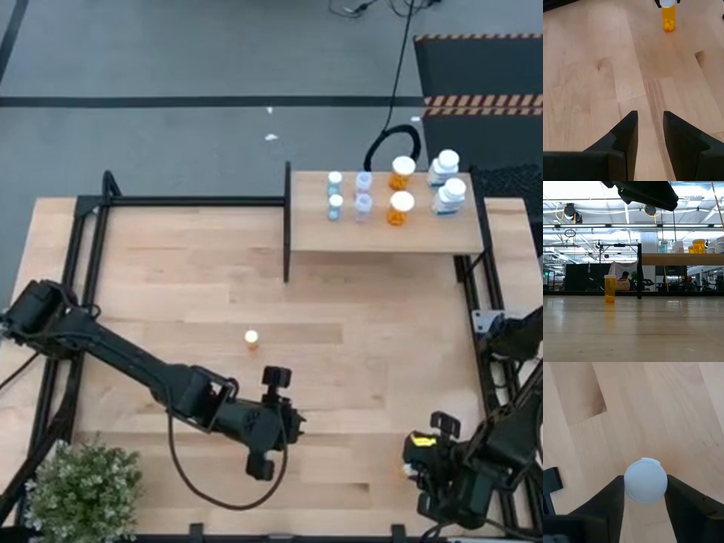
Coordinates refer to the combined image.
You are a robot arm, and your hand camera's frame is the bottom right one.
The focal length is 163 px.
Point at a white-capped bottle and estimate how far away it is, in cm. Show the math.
Pixel: (645, 480)
Endpoints: (645, 457), (645, 504)
Span in pixels = 504 - 457 = 47 px
Physical span ≈ 2.8 cm
Distance from the camera = focal length × physical span / span in pixels = 163 × 2.8 / 47 = 9.7 cm
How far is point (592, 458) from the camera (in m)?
0.17
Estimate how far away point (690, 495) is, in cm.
7.4
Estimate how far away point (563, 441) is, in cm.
17.5
